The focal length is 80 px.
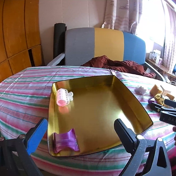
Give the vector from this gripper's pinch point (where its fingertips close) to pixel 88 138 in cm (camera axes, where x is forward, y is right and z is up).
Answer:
(6.5, 1.6, -8.9)

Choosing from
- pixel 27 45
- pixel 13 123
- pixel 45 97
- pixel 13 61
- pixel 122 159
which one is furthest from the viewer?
pixel 27 45

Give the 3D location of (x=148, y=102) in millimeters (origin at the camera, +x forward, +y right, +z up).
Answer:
(294, 272, -55)

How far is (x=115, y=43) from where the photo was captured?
0.909 meters

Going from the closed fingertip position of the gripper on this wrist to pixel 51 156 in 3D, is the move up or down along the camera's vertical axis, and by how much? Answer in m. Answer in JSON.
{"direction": "down", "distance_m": 0.083}

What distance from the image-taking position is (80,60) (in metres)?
1.024

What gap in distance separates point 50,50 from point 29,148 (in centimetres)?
147.4

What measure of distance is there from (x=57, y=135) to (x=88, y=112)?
0.421 feet

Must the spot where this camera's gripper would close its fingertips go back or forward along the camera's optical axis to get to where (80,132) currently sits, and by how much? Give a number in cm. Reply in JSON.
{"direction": "forward", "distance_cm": 8.1}

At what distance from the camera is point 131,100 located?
0.906ft

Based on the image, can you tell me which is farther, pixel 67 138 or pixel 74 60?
pixel 74 60

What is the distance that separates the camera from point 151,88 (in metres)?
0.419

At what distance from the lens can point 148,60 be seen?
1.077 meters

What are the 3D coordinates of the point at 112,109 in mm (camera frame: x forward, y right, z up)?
(280, 87, -73)

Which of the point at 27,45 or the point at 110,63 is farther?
the point at 27,45

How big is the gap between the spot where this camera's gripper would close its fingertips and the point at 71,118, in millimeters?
133

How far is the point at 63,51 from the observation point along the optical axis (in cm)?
105.6

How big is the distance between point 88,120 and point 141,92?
0.296 metres

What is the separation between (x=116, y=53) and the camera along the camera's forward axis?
3.130 feet

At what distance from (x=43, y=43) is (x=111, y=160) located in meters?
1.591

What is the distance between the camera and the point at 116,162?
5.27 inches

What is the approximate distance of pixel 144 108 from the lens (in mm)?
212

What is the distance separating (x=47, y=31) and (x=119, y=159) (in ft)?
5.237

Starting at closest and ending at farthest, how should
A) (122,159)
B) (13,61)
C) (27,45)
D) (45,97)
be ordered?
(122,159) → (45,97) → (13,61) → (27,45)

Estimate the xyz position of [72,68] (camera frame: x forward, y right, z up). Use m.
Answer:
(0.548, -0.102, 0.134)

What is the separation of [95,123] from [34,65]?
1193mm

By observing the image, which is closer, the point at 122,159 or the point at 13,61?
the point at 122,159
